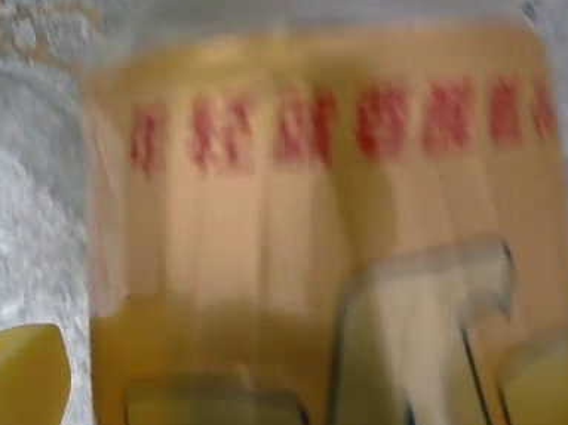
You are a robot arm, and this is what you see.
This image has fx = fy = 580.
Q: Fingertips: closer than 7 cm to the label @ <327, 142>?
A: Yes
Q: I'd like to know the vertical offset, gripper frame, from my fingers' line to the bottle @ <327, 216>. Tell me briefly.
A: Just 4.0 cm up.
